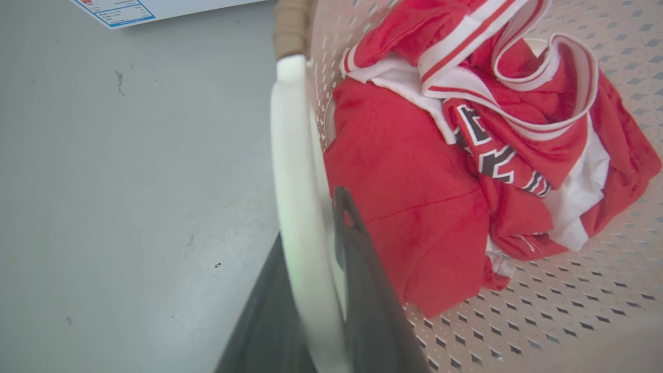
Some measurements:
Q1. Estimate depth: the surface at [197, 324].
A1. 10 in

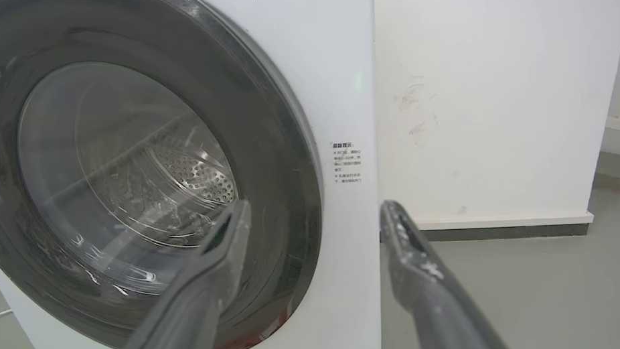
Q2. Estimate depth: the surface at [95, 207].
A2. 20 in

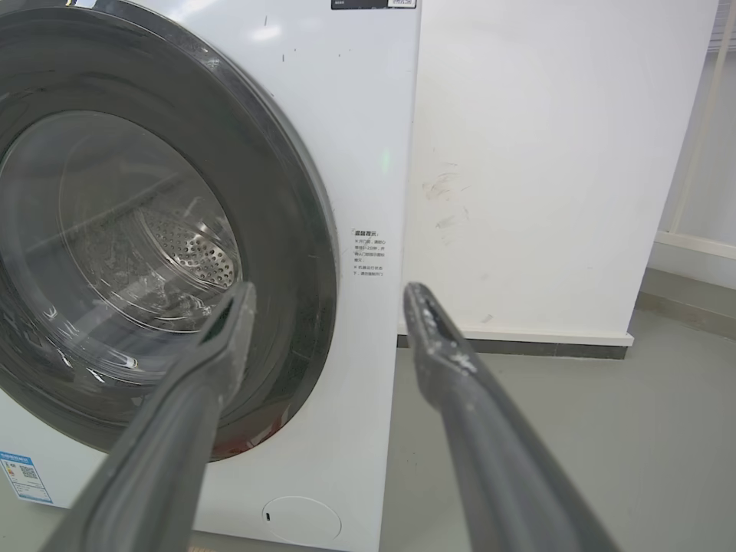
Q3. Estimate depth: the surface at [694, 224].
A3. 50 in

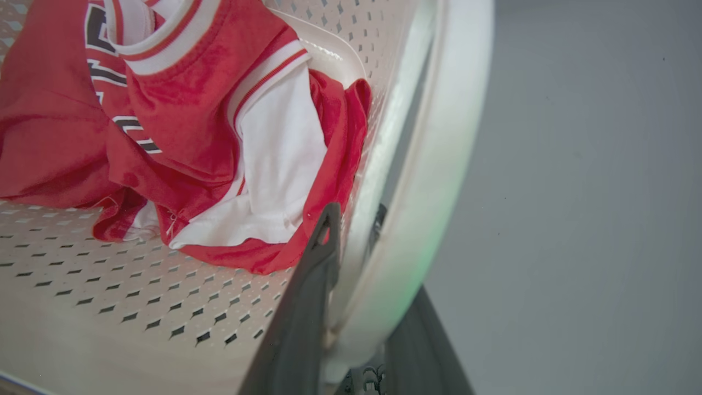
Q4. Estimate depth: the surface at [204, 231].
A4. 8 in

